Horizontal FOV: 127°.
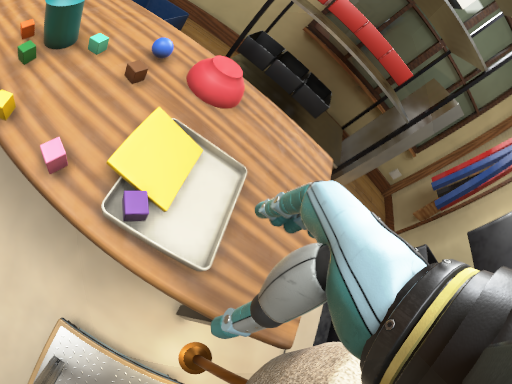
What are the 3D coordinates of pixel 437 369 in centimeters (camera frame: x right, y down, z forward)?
(4.1, 4.0, 2.9)

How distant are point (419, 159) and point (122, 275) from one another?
3.066 meters

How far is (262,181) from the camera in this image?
0.544 metres

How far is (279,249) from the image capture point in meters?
0.488

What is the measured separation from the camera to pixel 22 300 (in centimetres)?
49.7

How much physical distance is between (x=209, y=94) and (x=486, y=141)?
3.002 m

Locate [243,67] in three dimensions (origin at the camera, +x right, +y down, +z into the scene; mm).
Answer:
(-81, -804, 1342)

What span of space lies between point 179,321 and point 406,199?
276.2 cm

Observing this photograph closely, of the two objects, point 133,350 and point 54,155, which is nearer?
point 54,155

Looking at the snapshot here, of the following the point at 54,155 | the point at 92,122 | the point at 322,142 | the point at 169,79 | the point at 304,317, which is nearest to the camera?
the point at 54,155

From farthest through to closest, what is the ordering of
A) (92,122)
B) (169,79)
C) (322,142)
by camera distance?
(322,142) > (169,79) > (92,122)

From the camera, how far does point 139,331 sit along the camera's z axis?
0.753m

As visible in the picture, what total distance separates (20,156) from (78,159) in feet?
0.384

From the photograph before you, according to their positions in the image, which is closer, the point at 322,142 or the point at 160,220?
the point at 160,220

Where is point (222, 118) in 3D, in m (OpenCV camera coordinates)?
(-0.084, -0.184, 0.555)

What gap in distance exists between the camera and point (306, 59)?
205.3cm

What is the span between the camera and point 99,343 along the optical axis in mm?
566

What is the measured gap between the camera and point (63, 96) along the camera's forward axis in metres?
0.321

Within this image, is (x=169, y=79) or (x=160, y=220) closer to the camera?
(x=160, y=220)

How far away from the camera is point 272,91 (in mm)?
1406

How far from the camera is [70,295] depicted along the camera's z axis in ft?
2.118

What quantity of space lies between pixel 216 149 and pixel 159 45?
12.86 inches

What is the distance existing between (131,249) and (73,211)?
0.113 metres
